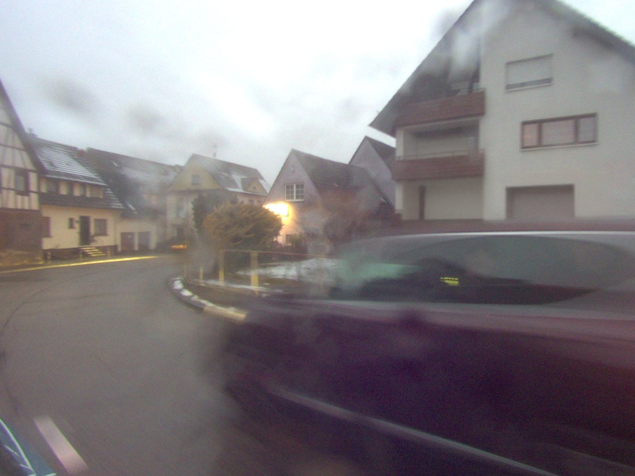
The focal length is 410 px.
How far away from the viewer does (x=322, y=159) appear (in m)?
30.9

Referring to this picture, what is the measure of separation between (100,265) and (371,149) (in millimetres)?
22498

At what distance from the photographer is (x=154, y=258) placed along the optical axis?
3468cm

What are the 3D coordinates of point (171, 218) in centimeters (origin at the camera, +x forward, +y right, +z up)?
(5012, -1719, 228)

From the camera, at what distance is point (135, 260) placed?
32484 mm

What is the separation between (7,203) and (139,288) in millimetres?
12545

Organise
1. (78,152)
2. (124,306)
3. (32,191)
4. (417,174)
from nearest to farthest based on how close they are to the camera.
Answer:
(124,306), (417,174), (32,191), (78,152)

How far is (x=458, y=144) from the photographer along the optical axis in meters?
21.3

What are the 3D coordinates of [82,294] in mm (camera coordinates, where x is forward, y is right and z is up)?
(12866, -7021, -1642)

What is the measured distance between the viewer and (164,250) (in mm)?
42442

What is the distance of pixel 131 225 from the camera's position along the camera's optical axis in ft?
128

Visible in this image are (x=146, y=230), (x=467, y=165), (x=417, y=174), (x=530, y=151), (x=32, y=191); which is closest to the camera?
(x=530, y=151)

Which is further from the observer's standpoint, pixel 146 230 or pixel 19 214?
pixel 146 230

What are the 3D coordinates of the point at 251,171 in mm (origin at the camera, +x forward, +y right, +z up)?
(58051, -9097, 8921)

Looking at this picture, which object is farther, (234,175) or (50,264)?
(234,175)

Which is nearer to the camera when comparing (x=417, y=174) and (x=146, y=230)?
(x=417, y=174)

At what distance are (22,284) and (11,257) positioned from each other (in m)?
9.03

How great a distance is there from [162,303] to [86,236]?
26.7 meters

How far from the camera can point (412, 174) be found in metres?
22.6

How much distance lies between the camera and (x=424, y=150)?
876 inches

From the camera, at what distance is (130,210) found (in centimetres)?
3924

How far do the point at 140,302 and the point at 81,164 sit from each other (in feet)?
101

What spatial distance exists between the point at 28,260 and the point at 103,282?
10190 millimetres
